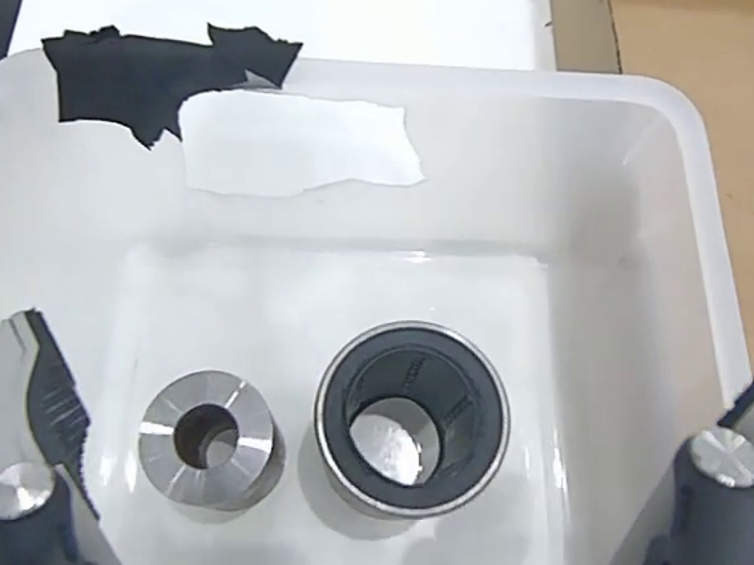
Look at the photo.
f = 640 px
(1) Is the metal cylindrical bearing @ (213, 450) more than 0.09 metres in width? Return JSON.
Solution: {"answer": false}
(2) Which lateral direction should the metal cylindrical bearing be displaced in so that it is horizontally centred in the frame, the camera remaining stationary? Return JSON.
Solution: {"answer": "right"}
